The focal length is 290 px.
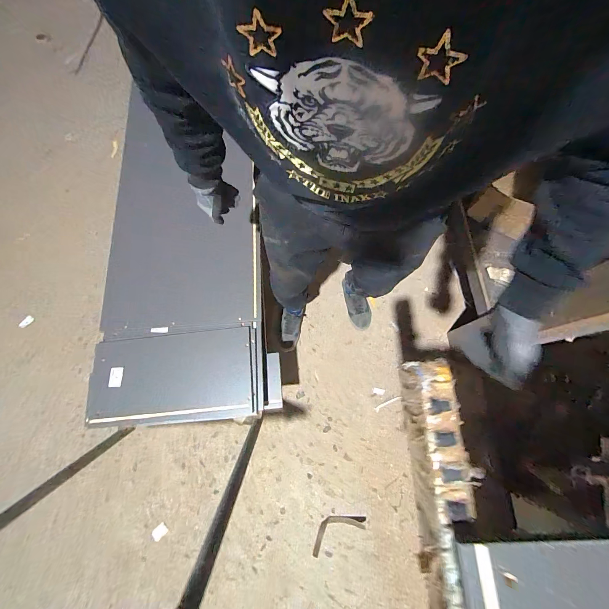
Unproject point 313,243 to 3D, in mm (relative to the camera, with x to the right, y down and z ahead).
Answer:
(20, -132, 636)

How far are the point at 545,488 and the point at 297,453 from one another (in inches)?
34.12

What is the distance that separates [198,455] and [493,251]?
4.698 feet

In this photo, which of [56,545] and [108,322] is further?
[56,545]

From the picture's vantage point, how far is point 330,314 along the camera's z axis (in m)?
1.406

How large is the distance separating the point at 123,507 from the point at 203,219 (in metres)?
1.249

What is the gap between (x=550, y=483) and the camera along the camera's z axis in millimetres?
962

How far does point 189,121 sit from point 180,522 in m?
1.429

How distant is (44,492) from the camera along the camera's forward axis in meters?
0.739

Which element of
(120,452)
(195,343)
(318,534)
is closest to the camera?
(195,343)

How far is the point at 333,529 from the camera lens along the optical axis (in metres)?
1.139

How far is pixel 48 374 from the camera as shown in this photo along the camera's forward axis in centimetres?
143.6

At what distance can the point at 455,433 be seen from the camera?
37.3cm

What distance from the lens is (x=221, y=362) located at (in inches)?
39.40

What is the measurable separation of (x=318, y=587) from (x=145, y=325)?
3.884 feet

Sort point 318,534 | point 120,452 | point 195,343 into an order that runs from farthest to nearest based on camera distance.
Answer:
point 120,452, point 318,534, point 195,343

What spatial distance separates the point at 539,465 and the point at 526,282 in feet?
3.213

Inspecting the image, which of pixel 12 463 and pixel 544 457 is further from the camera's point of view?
pixel 12 463

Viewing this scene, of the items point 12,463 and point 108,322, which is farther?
point 12,463

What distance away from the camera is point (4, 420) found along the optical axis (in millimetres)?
1384

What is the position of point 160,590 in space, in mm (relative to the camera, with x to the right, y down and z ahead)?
(-520, 1036, 1056)

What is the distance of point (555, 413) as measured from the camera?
3.878ft

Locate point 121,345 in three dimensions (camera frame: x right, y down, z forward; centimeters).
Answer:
(-64.7, 14.3, 103.2)
